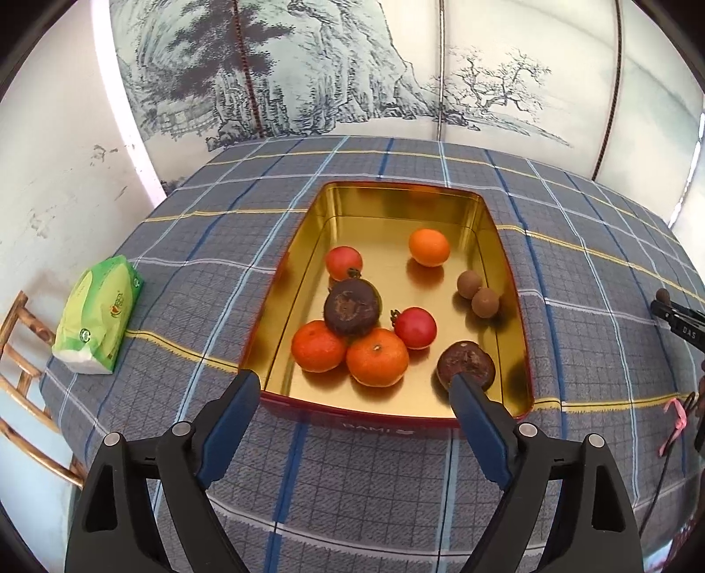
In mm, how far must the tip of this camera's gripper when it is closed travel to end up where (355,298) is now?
52

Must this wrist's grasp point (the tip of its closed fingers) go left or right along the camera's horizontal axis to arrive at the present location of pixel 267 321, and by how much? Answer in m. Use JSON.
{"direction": "left", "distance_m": 0.060}

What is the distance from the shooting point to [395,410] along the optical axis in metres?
0.17

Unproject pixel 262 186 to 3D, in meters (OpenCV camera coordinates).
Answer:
(-0.149, -0.183, 0.397)

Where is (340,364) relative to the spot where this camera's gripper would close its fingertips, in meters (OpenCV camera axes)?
(-0.009, 0.014, 0.067)

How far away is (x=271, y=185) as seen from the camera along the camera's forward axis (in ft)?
1.29

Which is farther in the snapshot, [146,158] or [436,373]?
[146,158]

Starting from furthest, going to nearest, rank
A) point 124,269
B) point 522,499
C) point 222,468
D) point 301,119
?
point 301,119 > point 124,269 > point 222,468 > point 522,499

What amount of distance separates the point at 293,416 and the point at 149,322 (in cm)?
18.2

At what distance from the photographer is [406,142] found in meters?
0.49

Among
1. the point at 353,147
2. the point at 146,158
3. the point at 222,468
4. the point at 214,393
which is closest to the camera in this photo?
the point at 222,468

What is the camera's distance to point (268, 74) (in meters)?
0.50

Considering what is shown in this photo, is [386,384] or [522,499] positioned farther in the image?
[386,384]

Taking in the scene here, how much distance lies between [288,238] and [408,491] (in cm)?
27.4

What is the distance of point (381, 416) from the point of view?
4.99 inches

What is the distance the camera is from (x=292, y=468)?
152mm

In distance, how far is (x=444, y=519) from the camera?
0.396 feet

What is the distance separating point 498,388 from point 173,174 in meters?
1.08

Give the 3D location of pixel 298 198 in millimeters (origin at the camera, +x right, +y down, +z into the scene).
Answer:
(-77, -141, 357)

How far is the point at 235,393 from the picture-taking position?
0.280 ft

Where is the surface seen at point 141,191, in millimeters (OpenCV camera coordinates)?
(-831, -421, 752)

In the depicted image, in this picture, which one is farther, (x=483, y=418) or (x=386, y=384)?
(x=386, y=384)

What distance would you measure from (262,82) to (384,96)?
32.4cm

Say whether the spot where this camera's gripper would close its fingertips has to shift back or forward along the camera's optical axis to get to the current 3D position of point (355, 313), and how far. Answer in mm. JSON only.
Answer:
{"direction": "forward", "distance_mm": 37}

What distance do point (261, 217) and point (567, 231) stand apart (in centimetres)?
43.4

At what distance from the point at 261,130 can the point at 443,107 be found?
1.631 ft

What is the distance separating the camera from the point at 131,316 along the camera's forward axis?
24.2 centimetres
